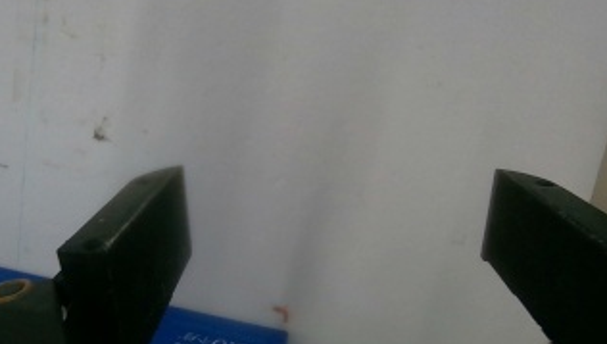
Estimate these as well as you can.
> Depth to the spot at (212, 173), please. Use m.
0.218m
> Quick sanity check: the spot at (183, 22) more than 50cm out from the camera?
No
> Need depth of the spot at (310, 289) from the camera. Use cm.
22.3cm
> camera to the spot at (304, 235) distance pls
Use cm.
22.0cm
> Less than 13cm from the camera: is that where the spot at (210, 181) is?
No
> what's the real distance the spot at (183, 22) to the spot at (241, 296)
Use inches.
5.8in
